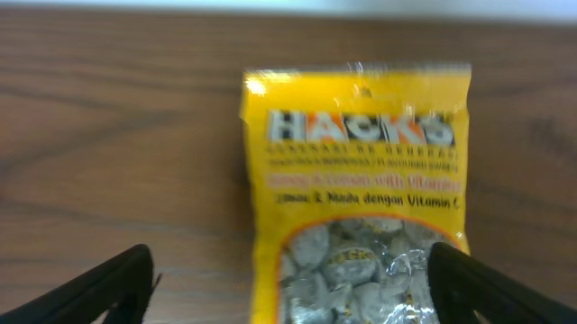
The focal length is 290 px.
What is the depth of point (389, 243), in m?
0.12
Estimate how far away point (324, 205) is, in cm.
12.2
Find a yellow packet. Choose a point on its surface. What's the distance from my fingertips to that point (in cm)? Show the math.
Where the fingertips would meet: pixel (285, 268), depth: about 9.5 cm
Yellow packet: pixel (357, 129), depth: about 13.6 cm
Forward = object depth - fingertip depth = 13.6 - 9.5 = 4.1 cm
Right of the fingertips: about 3.3 cm
Down from the fingertips: about -5.0 cm
Distance = sqrt(forward^2 + right^2 + down^2) = sqrt(4.1^2 + 3.3^2 + (-5.0)^2) = 7.3 cm
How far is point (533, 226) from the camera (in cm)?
15.6
